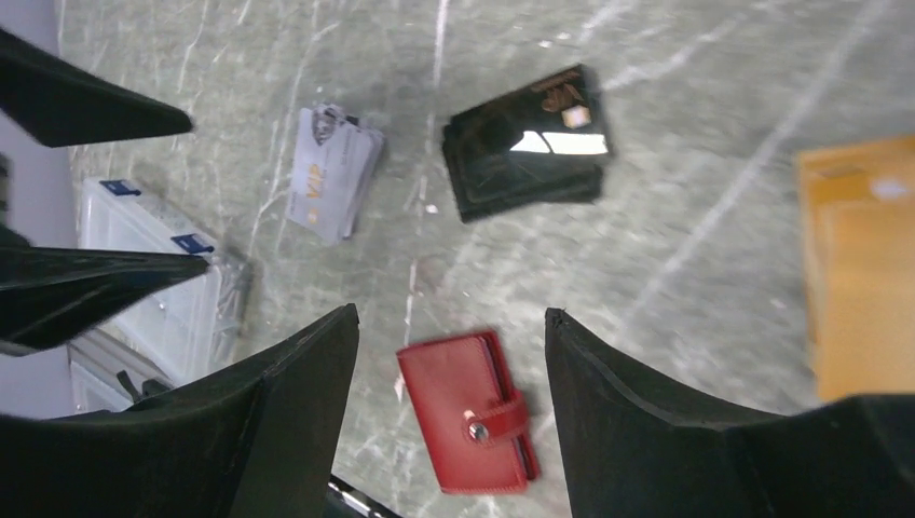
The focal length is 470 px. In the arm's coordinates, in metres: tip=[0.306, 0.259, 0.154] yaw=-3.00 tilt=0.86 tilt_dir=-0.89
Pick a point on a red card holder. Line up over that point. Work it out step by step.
Red card holder: at (465, 396)
Where the gripper would land: (584, 253)
Gap right in the picture ≈ -0.071 m
Gap up in the picture ≈ -0.098 m
Picture right, in the arm's axes = (cos(yaw), sin(yaw)) = (cos(-3.00), sin(-3.00)) = (-0.990, -0.141)
Picture up, in the arm's axes = (-sin(yaw), cos(yaw)) = (0.141, -0.990)
Move = gap right × picture right + gap up × picture up = -0.071 × (-0.990, -0.141) + (-0.098) × (0.141, -0.990) = (0.056, 0.107) m
Goal = tip + move = (0.306, 0.259) + (0.056, 0.107) = (0.362, 0.366) m
Distance to move = √(0.056² + 0.107²) = 0.121 m
Lined up already (within 0.02 m)? 0.121 ≥ 0.02, so no
